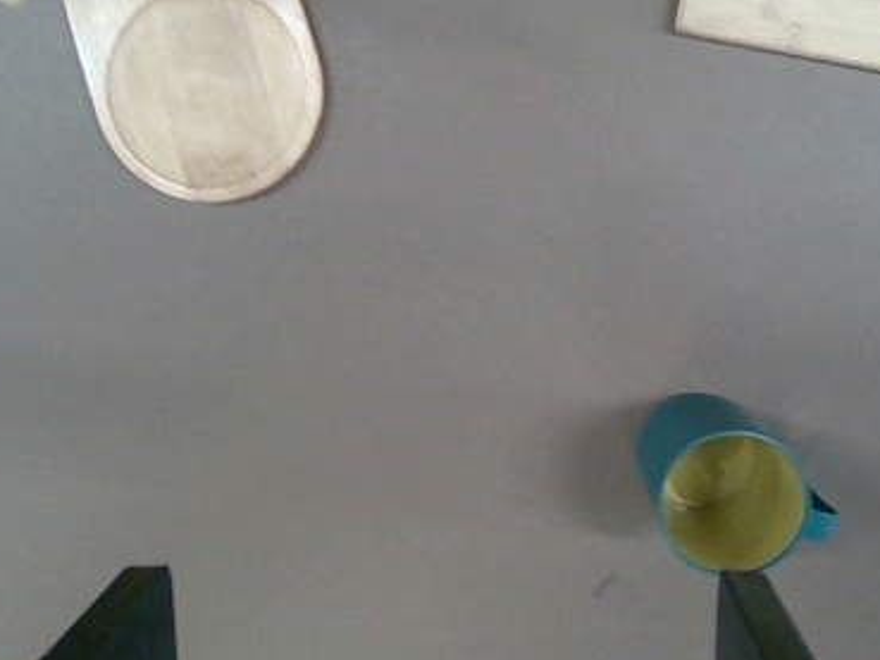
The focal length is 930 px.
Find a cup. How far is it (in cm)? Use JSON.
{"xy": [730, 496], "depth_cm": 56.5}
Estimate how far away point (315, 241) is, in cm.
57.2
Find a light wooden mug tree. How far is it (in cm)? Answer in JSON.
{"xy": [187, 13], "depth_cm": 54.6}
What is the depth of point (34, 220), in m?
0.570
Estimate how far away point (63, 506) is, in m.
0.591
